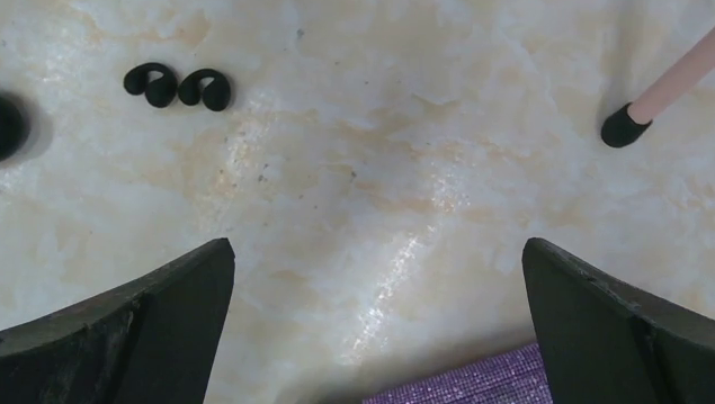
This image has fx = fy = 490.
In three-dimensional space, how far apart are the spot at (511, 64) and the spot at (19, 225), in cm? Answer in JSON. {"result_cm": 29.3}
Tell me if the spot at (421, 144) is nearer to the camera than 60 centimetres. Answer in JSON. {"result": true}
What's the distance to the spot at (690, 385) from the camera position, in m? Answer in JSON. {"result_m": 0.066}
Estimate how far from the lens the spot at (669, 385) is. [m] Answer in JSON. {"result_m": 0.071}
